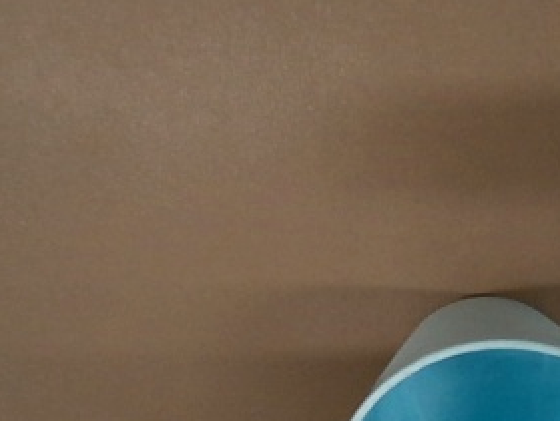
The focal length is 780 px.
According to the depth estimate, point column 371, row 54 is 23.5 cm from the camera.
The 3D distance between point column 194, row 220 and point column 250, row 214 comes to 1.8 cm.
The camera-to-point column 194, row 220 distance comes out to 25.3 cm.
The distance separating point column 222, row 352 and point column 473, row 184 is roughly 9.8 cm.
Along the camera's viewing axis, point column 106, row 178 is 25.8 cm out.
